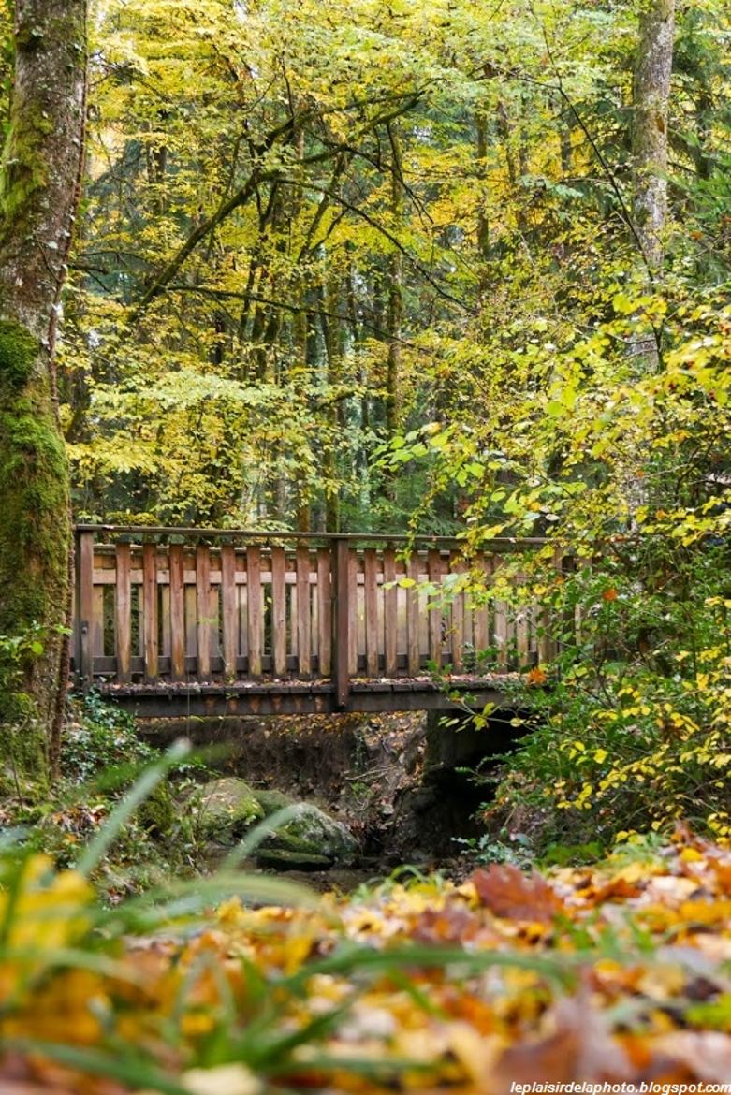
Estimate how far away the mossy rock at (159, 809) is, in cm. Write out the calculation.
Edge pixels: (168, 785), (137, 821)
Real span ≈ 35.0 cm
Span in the image = √((168 - 137)² + (821 - 785)²) = 48 px
Focal length ≈ 1030 px
Distance = focal length × real span / span in the image = 1030 × 35.0 / 48 = 751.0 cm
